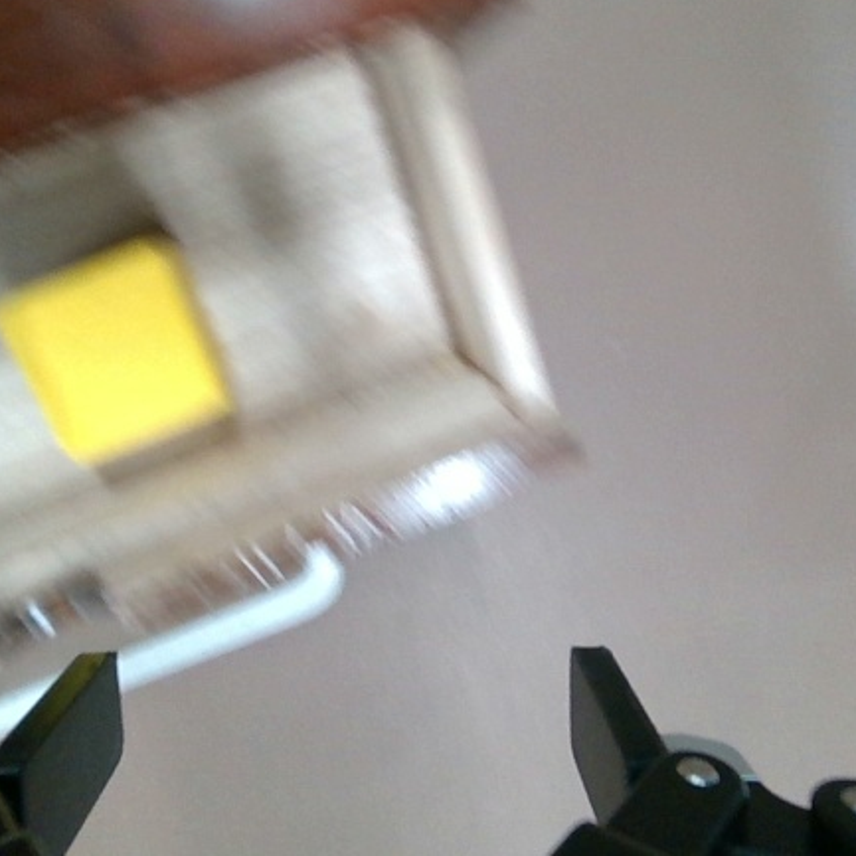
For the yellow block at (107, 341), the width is 5.1 cm.
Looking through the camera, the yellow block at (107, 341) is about 21.8 cm away.
